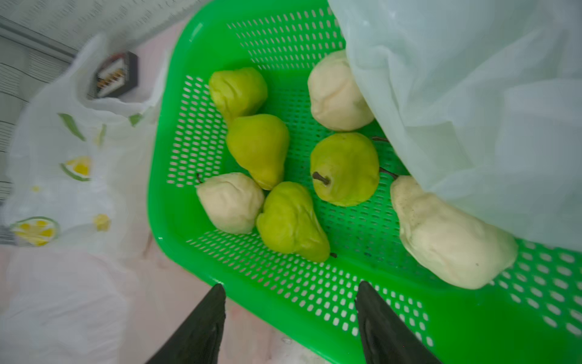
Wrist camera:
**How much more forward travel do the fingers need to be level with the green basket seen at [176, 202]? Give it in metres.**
About 0.154 meters, forward only.

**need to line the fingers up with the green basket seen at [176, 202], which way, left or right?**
I'd say left.

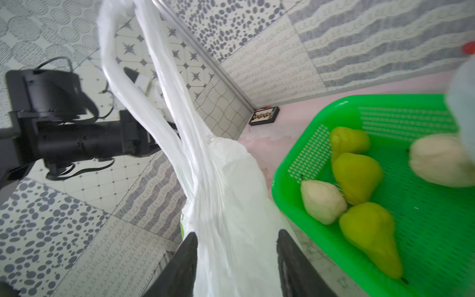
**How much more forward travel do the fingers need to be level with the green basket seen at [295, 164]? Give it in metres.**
About 0.255 meters, forward only.

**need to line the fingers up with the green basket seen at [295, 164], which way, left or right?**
I'd say right.

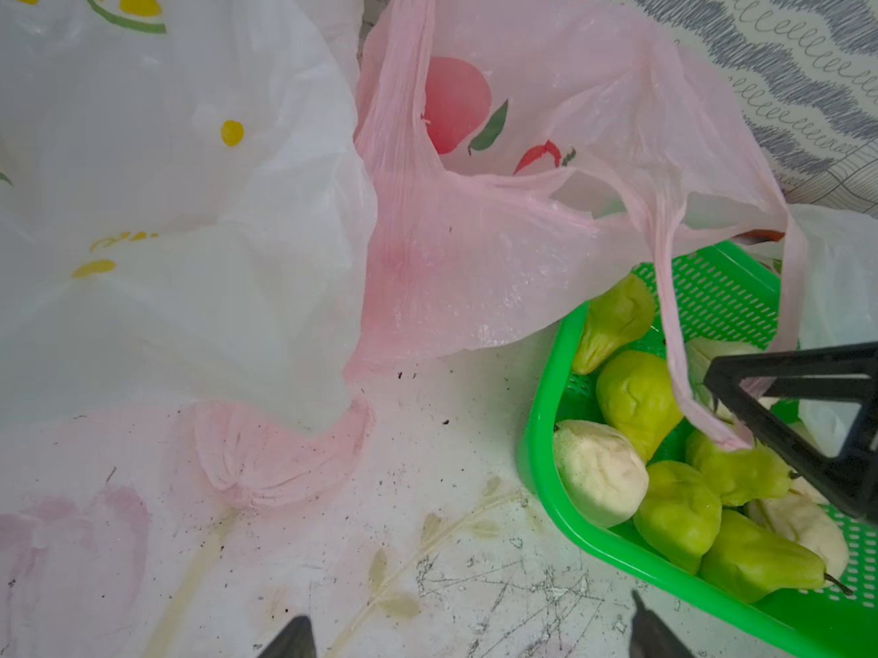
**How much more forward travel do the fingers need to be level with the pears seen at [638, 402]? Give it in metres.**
About 0.240 meters, forward only.

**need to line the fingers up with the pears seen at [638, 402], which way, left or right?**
I'd say right.

